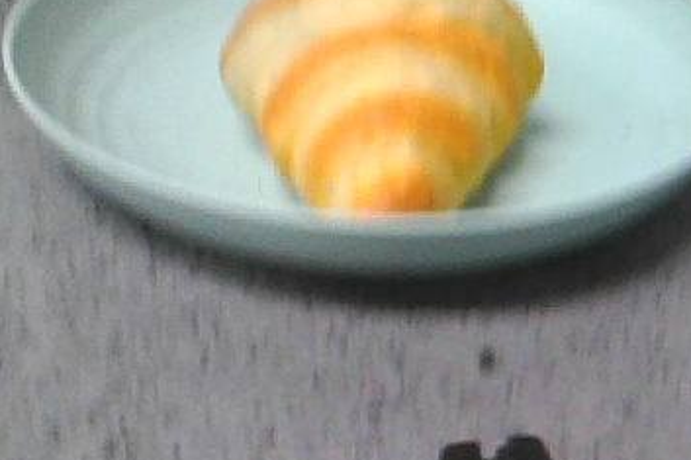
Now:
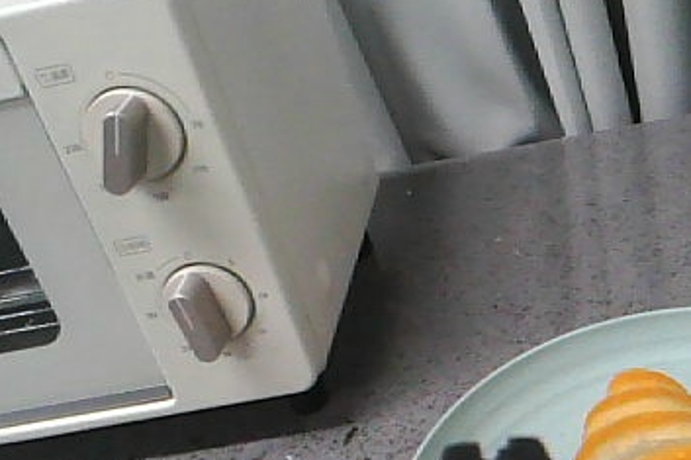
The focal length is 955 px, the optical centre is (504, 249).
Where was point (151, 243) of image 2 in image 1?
out of view
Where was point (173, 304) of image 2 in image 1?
out of view
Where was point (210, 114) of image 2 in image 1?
out of view
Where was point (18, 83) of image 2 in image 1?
out of view
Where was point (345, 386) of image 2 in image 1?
out of view
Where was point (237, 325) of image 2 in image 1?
out of view
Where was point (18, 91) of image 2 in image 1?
out of view
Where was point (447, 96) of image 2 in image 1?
out of view
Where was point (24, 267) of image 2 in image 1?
out of view
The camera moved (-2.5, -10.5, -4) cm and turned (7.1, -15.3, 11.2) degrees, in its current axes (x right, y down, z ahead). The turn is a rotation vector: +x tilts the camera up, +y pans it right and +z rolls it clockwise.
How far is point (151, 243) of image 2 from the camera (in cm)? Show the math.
Same point in image 1: out of view, so can't triangulate
Estimated depth ≈ 37.8 cm
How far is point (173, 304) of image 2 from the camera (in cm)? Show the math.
Same point in image 1: out of view, so can't triangulate
Estimated depth ≈ 37.3 cm
